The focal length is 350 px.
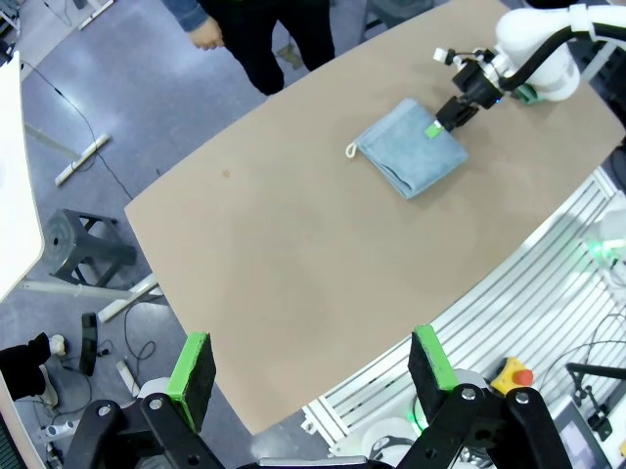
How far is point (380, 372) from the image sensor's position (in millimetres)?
769

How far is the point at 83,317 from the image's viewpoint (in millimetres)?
1680

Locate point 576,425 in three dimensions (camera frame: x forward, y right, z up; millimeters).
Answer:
(609, 652, -452)

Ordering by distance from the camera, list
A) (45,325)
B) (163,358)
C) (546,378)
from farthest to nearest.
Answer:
1. (45,325)
2. (163,358)
3. (546,378)

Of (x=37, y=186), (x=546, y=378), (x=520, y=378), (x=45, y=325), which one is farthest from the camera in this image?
(x=37, y=186)

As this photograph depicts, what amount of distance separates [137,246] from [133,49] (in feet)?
4.900

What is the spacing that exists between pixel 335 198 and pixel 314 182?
0.058 meters

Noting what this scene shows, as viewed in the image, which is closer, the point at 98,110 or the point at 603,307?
the point at 603,307

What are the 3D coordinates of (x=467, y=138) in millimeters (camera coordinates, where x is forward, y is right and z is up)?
(704, 340, 227)

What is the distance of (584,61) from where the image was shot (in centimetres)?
158.0

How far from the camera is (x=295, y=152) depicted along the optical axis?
747mm

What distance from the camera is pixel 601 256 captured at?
0.718 meters

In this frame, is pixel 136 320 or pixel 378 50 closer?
pixel 378 50

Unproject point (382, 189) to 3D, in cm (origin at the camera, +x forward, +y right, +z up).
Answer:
(70.6, 14.5, 10.7)

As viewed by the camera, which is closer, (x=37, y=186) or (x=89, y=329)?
(x=89, y=329)

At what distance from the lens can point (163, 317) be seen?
164.8 cm

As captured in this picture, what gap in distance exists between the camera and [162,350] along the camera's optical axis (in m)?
1.614

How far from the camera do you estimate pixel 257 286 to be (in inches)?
27.54

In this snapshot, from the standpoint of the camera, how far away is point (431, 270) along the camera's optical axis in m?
0.661

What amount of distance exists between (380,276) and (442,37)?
2.076 feet

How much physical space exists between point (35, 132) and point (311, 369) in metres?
1.945

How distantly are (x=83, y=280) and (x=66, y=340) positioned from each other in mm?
447

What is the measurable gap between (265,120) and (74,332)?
1.776 meters
